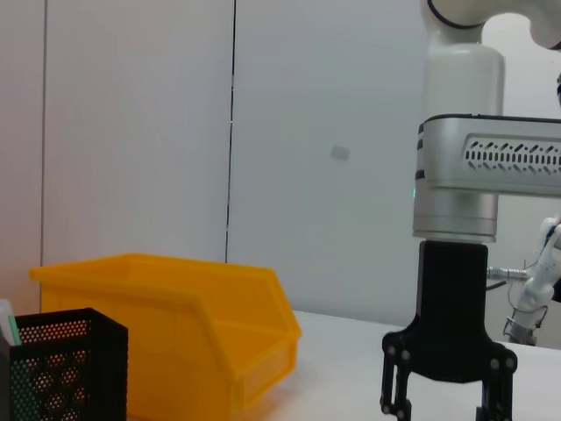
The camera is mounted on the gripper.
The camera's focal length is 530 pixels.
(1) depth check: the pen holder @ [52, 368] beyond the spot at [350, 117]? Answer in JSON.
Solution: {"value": false}
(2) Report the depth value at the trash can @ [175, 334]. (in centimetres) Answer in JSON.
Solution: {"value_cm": 43.1}
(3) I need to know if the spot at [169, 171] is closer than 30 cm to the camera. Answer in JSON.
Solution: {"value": false}
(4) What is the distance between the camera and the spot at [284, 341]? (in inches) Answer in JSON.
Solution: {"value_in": 19.6}
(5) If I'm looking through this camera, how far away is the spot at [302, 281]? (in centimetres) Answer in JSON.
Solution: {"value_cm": 89.0}
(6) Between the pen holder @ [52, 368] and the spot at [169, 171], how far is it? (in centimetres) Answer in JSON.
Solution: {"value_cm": 48.6}
